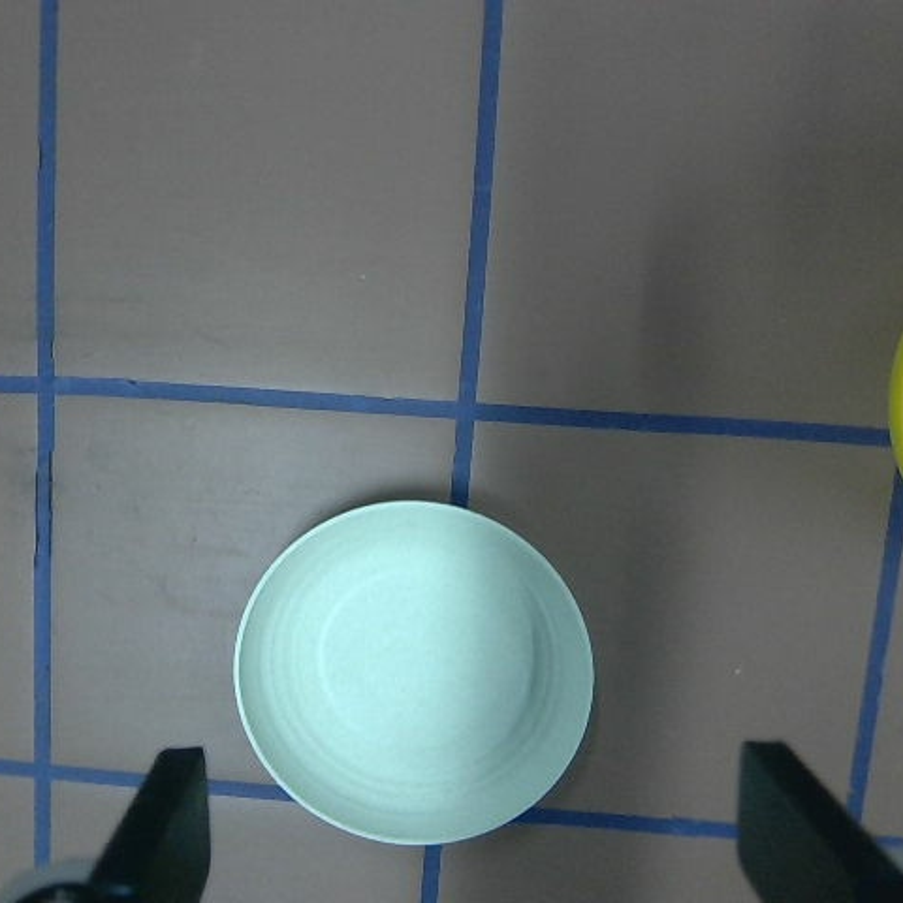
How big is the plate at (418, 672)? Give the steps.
Actual size ~ 19.8 cm
Edge pixels: (236, 673), (593, 673)
Size in the image = 593 - 236 = 357 px
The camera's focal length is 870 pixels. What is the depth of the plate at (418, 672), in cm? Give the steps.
Distance = focal length * actual size / size in the image = 870 * 19.8 / 357 = 48.3 cm
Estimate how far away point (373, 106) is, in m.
0.471
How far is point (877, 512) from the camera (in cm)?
48.0
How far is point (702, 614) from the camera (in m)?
0.494
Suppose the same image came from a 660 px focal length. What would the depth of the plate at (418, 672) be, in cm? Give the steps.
Distance = focal length * actual size / size in the image = 660 * 19.8 / 357 = 36.6 cm
